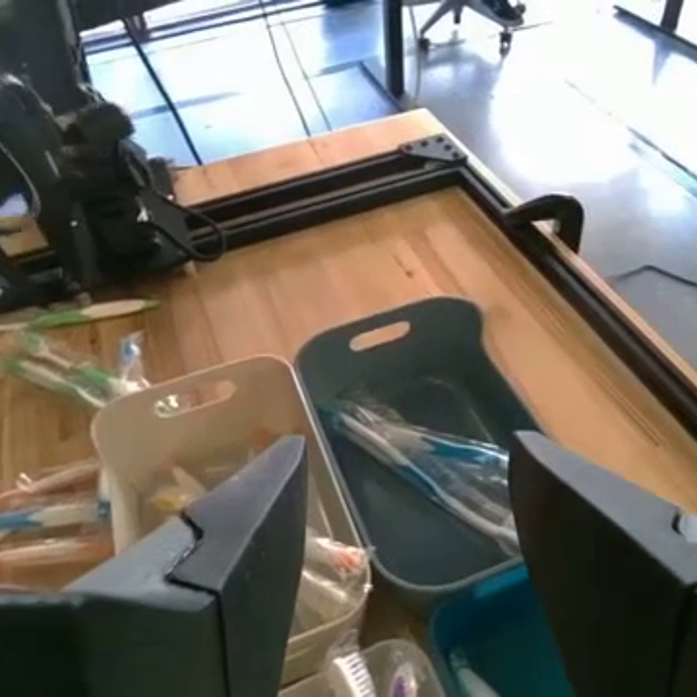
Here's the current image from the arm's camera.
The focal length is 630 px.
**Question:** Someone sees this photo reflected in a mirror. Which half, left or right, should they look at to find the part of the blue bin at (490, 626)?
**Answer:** left

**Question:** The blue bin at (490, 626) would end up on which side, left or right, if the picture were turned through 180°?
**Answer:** left

